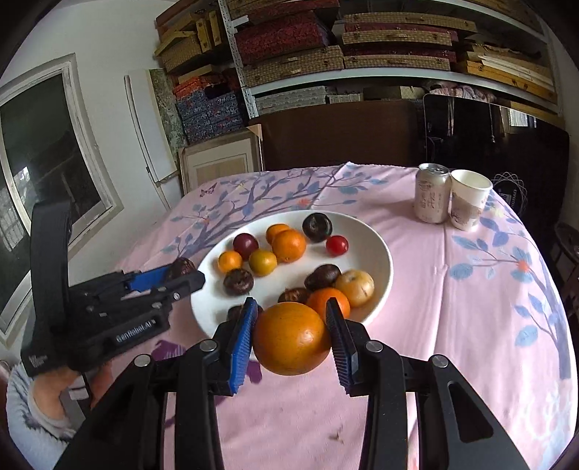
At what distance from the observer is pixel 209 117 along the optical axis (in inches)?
51.67

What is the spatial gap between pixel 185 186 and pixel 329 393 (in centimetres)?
155.1

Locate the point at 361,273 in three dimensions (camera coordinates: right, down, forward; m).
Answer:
(0.076, 0.040, 0.230)

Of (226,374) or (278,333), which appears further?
(278,333)

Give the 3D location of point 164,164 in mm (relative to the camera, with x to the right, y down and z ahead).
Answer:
(-867, -500, 1352)

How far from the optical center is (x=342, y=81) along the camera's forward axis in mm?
1015

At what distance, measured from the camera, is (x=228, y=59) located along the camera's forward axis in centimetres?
122.5

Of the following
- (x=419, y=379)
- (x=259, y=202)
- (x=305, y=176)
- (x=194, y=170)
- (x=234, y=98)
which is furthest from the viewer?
(x=194, y=170)

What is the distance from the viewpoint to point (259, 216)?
471 millimetres

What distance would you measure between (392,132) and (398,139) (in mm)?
44

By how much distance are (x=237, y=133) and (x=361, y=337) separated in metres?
1.322

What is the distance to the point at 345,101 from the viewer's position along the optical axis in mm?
994

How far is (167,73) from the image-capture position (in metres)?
1.135

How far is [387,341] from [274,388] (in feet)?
0.407

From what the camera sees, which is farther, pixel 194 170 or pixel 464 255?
pixel 194 170

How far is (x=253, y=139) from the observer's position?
1170mm

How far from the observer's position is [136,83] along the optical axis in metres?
0.955
